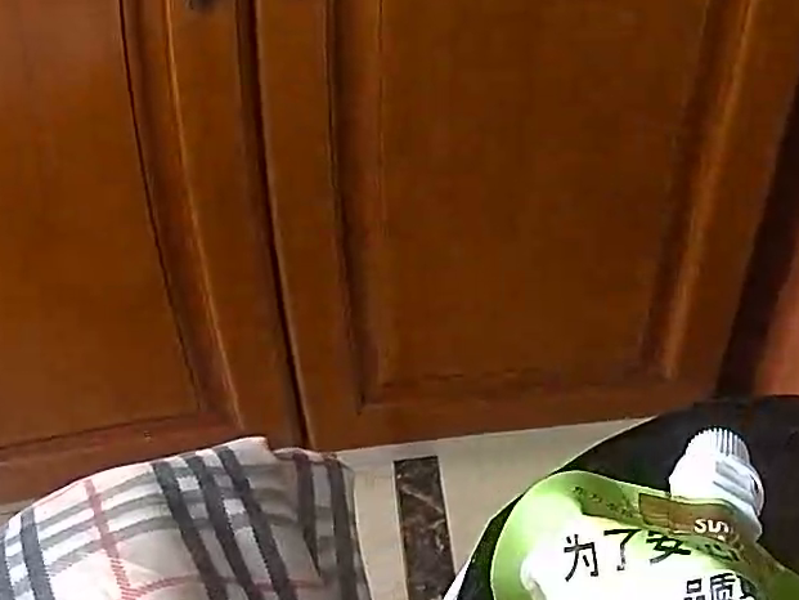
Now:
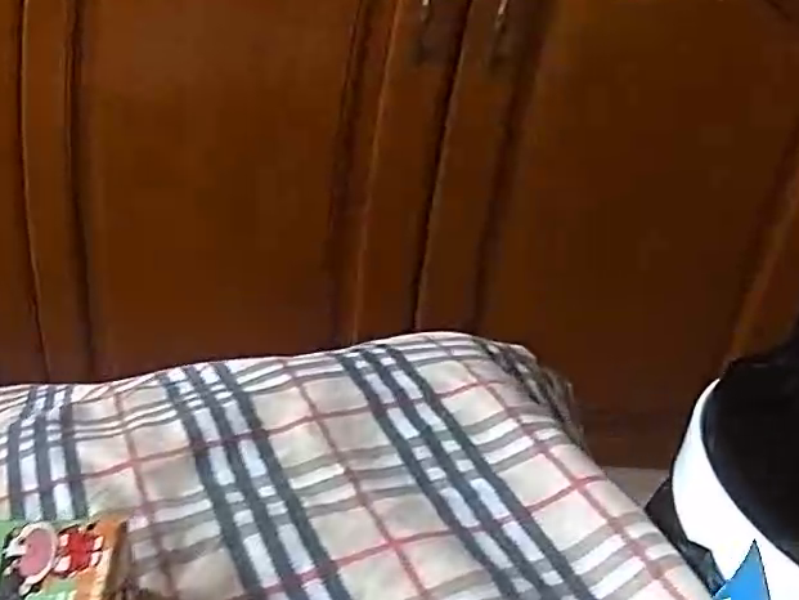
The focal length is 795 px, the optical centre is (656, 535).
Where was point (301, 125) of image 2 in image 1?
[89, 122]
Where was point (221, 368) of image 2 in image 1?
out of view
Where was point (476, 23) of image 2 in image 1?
out of view
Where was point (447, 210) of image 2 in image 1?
[286, 177]
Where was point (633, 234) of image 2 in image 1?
[528, 159]
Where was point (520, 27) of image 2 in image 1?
out of view
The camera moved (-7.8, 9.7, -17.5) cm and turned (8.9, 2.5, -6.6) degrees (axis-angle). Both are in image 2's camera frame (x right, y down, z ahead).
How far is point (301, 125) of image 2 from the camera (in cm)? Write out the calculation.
Match in image 1: (89, 122)
Lens distortion: too large to triangulate
Depth by eye ≈ 63.7 cm
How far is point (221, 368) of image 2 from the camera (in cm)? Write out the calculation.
Match in image 1: out of view, so can't triangulate
Depth by eye ≈ 32.5 cm
